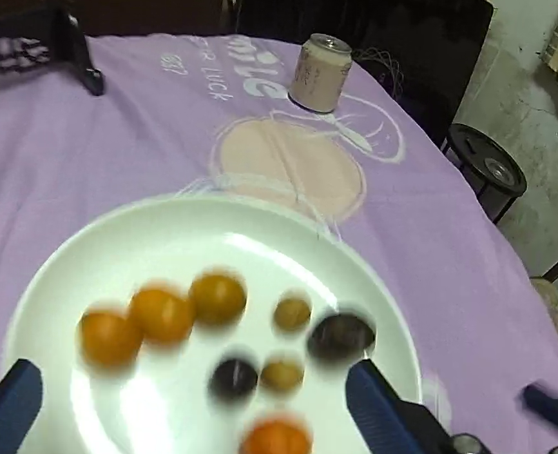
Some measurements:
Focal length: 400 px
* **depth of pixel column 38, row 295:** 197 mm
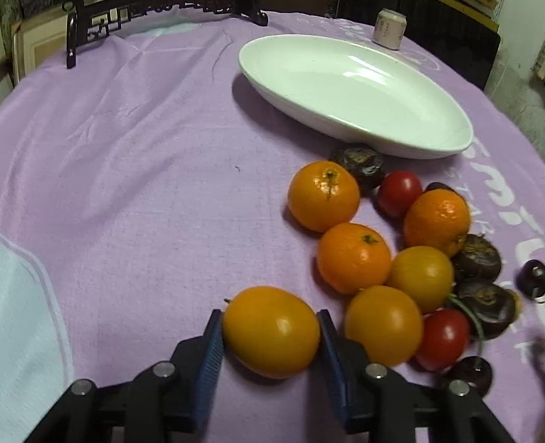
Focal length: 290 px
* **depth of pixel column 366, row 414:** 59 mm
